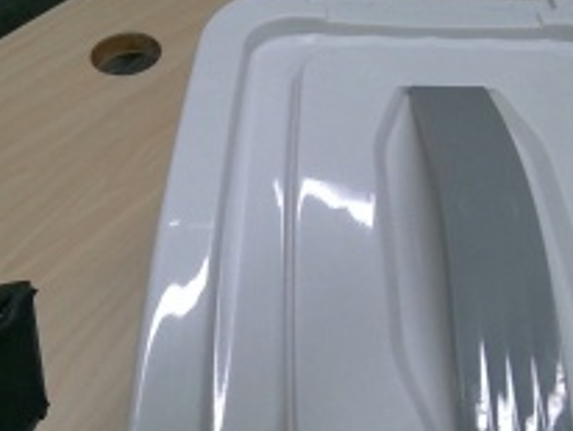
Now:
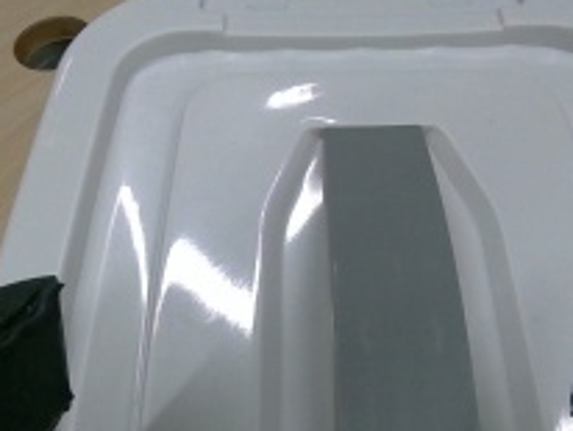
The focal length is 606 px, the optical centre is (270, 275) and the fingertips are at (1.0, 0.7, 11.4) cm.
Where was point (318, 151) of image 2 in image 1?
[407, 103]
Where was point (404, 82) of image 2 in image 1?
[468, 59]
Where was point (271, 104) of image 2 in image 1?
[366, 70]
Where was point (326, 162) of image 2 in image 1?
[415, 112]
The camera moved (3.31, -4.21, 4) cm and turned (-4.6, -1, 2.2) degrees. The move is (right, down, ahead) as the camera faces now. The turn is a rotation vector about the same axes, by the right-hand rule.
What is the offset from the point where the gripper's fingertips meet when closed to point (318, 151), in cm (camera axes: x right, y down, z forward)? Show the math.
Match in image 1: (407, 103)
Lens distortion: small
Without the rotation = (407, 103) rotated by (4.6, 1, -2.2) degrees = (414, 43)
Shift in y = 43 - 151 = -108 px
Pixels from centre = 43 - 275 = -232 px
Depth = (focal length * move down - pixels from centre * move ahead) / shift = (606 * (-4.21) - (-232) * 4) / (-108) = (-2551.26 - (-928)) / (-108) = -1623.26 / (-108) = 15.0 cm
Right of the camera = (x - centre x) * depth / focal length = (318 - 270) * 15.0 / 606 = 1.2 cm
Down from the camera = (y - centre y) * depth / focal length = (151 - 275) * 15.0 / 606 = -3.1 cm
Offset = (right, down, depth) - fingertips = (1.2, -3.1, 15.0) - (1.0, 0.7, 11.4) = (0.2, -3.8, 3.6) cm
Between the fingers? no
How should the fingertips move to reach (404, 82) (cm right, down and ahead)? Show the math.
Match in image 1: (468, 59)
Lens distortion: small
Without the rotation = (468, 59) rotated by (4.6, 1, -2.2) degrees = (477, -7)
Shift in y = -7 - 82 = -89 px
Pixels from centre = -7 - 275 = -282 px
Depth = (focal length * move down - pixels from centre * move ahead) / shift = (606 * (-4.21) - (-282) * 4) / (-89) = (-2551.26 - (-1128)) / (-89) = -1423.26 / (-89) = 16.0 cm
Right of the camera = (x - centre x) * depth / focal length = (404 - 270) * 16.0 / 606 = 3.5 cm
Down from the camera = (y - centre y) * depth / focal length = (82 - 275) * 16.0 / 606 = -5.1 cm
Offset = (right, down, depth) - fingertips = (3.5, -5.1, 16.0) - (1.0, 0.7, 11.4) = (2.5, -5.8, 4.6) cm
Between the fingers? no
